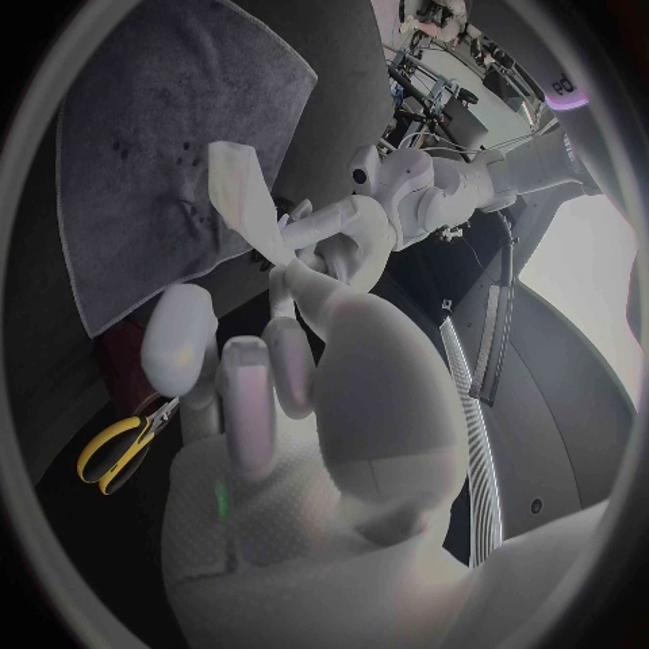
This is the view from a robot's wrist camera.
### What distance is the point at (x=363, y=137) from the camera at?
approx. 41.1 cm

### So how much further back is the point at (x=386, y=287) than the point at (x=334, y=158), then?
approx. 143.7 cm

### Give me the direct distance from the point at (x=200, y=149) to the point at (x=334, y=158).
approx. 34.1 cm

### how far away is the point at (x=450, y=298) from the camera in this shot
approx. 191.8 cm

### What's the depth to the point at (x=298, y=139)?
approx. 25.9 cm

